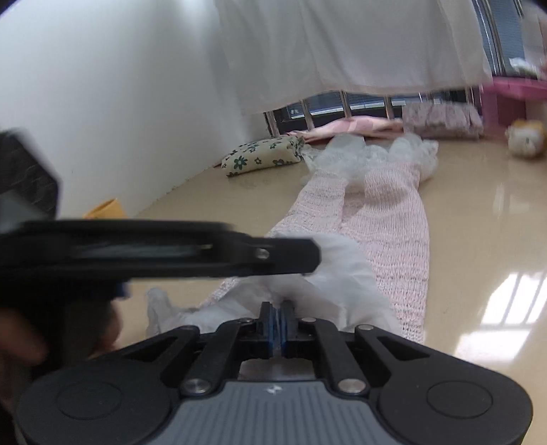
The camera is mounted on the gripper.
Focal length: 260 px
Is the floral cushion @ column 265, row 156 further away from the camera than the yellow mug @ column 105, row 211? yes
Is the point at column 411, row 199 further away from the camera than the point at column 437, row 246? yes
Is the pink knit garment @ column 393, row 238 further away from the camera than the point at column 461, row 175? no
Is the point at column 399, row 321 further away from the camera than the point at column 389, row 195? no
